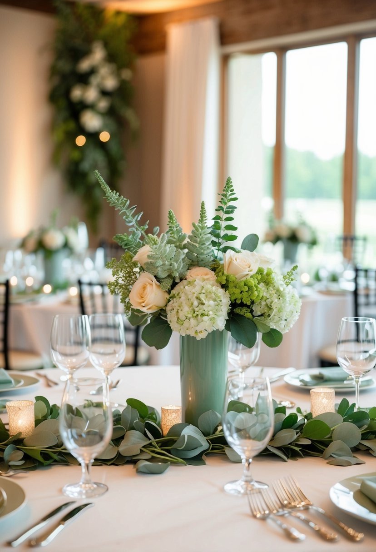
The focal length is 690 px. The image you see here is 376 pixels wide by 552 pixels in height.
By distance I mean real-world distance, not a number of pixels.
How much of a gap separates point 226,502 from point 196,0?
248 inches

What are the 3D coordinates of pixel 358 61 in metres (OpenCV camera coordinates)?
(1.47, -1.84, 5.89)

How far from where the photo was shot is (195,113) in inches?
262

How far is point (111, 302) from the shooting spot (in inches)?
147

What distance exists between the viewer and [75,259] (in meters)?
4.49

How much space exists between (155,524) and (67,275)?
342cm

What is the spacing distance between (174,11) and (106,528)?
22.0 ft

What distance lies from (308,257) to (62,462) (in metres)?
4.54

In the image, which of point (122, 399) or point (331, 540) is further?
point (122, 399)

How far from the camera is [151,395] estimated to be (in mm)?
1765

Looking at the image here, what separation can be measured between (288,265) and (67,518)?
3.19 m

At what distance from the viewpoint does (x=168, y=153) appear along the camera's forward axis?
694 centimetres

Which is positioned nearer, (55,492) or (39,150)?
(55,492)

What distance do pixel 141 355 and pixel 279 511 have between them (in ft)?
8.53

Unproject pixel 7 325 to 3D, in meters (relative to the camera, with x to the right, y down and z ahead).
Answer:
(-0.92, 0.25, 3.48)

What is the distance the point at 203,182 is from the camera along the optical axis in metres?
6.64

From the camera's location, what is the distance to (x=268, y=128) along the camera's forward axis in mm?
6605

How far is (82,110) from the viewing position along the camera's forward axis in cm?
680

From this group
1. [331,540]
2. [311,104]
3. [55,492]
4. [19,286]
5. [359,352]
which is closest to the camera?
[331,540]

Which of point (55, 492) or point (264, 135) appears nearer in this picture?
point (55, 492)

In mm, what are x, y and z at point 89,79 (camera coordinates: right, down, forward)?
(-958, -1917, 6691)

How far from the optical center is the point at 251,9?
632cm

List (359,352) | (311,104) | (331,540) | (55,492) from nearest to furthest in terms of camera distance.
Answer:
1. (331,540)
2. (55,492)
3. (359,352)
4. (311,104)
